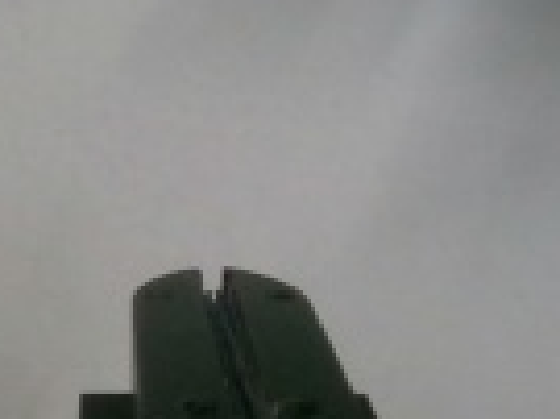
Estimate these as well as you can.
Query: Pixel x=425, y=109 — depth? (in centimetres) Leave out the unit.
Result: 19.2
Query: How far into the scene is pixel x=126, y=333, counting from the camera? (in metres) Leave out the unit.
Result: 0.147
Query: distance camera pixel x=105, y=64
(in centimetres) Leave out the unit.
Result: 17.7
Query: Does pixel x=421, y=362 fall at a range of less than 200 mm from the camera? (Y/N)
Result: Y
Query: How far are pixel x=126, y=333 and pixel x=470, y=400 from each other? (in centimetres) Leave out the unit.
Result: 6.0
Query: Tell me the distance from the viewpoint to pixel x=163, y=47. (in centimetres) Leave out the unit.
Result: 18.3
